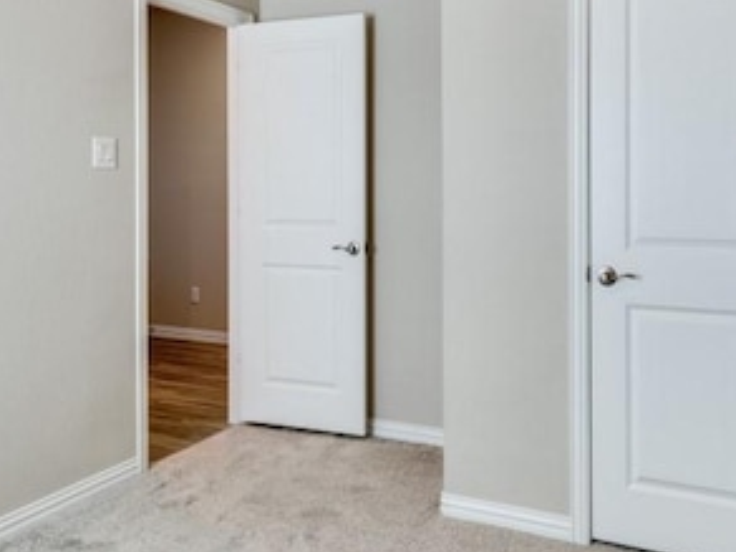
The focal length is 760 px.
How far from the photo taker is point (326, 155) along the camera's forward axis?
373 cm

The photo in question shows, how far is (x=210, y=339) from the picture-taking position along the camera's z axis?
239 inches

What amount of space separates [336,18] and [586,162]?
1659mm

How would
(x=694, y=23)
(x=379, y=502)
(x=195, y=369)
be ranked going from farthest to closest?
(x=195, y=369), (x=379, y=502), (x=694, y=23)

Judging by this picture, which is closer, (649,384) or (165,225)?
(649,384)

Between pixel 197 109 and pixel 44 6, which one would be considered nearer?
pixel 44 6

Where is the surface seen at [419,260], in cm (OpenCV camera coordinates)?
(25, -9, 372)

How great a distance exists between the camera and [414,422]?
3.81 meters

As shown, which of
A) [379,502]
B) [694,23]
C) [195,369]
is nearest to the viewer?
[694,23]

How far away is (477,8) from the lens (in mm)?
2658

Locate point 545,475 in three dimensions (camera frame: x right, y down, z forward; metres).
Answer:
(0.62, 0.68, 2.75)

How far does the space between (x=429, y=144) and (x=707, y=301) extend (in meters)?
1.60

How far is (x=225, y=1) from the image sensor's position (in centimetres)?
368

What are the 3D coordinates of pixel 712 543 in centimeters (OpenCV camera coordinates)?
(109, 84, 252)

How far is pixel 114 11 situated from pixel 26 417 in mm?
1622

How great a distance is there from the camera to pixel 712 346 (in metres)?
2.45

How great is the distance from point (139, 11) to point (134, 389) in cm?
162

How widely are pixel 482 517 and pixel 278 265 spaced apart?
1.64m

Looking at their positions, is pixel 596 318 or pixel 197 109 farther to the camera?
pixel 197 109

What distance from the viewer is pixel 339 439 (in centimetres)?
382

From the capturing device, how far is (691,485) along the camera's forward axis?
253 cm

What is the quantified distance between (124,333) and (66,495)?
0.65 m

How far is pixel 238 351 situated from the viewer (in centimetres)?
404
